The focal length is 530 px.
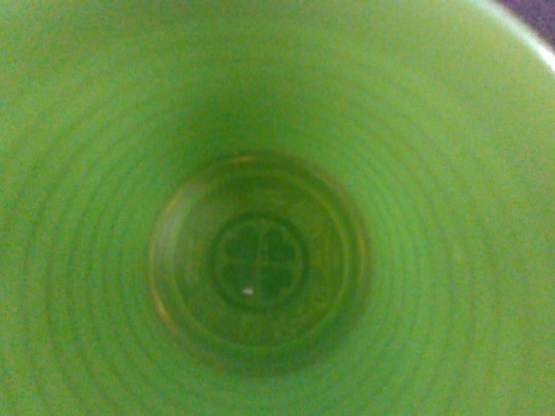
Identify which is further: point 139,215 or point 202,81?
point 139,215

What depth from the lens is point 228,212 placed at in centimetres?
12.5

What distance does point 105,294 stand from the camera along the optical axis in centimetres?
10.1

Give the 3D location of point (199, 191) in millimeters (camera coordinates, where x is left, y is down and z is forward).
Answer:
(19, -4, 124)

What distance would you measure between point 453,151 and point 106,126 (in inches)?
1.85

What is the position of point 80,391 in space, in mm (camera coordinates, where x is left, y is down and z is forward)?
(32, 30, 87)

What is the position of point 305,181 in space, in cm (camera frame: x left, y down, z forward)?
(-0.6, -0.6, 12.5)

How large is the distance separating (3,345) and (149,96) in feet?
0.132

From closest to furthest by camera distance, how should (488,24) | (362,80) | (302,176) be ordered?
(488,24), (362,80), (302,176)

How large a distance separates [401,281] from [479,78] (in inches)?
2.33

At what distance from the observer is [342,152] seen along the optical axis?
0.327ft

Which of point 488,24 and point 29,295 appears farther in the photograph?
point 29,295

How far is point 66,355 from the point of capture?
0.086 metres

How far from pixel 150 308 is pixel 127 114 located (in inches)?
2.25

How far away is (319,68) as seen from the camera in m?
0.068

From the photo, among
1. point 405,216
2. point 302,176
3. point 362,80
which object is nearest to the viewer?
point 362,80

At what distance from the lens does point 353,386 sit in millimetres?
107

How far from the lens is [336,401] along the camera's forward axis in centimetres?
10.6

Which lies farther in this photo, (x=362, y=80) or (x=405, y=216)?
(x=405, y=216)

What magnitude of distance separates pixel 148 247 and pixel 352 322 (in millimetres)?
50

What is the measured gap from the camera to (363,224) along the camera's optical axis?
124 mm

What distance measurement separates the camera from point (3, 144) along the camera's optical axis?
62 mm

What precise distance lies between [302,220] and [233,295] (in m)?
0.024
